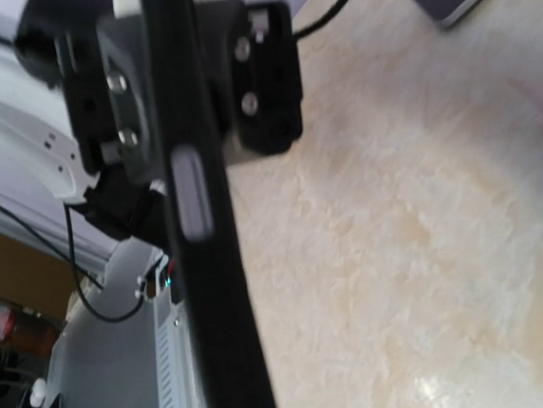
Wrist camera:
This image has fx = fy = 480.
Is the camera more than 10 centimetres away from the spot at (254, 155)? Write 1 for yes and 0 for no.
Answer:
1
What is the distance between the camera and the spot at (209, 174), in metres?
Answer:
0.089
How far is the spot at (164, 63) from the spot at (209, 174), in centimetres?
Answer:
2.8
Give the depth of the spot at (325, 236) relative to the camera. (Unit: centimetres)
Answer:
37.9
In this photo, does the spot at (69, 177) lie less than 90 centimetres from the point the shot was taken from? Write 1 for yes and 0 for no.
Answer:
1
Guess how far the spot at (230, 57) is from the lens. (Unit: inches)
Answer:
5.5
